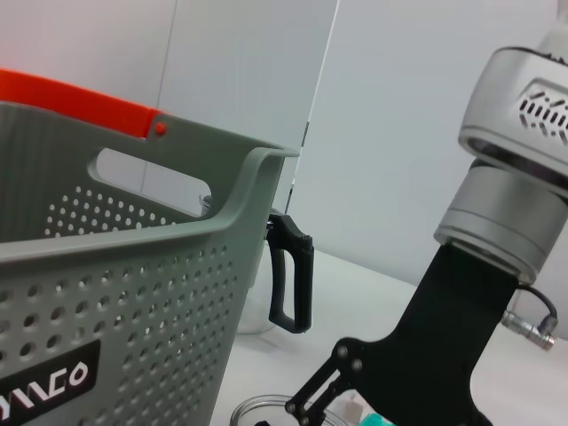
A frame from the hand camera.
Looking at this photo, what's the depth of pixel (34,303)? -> Approx. 0.173 m
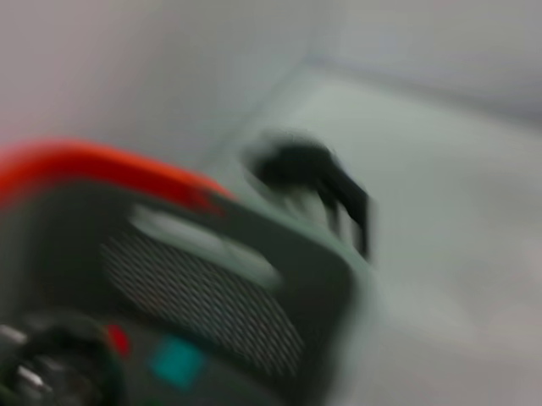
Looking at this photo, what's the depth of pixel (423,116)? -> Approx. 0.806 m
